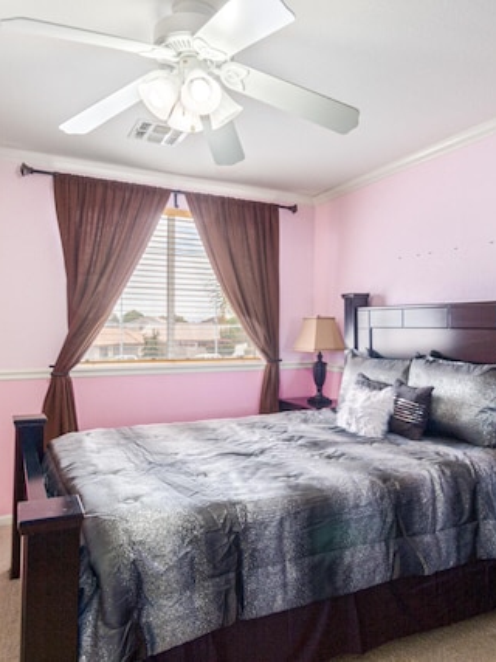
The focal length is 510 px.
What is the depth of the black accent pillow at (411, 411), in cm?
286.5
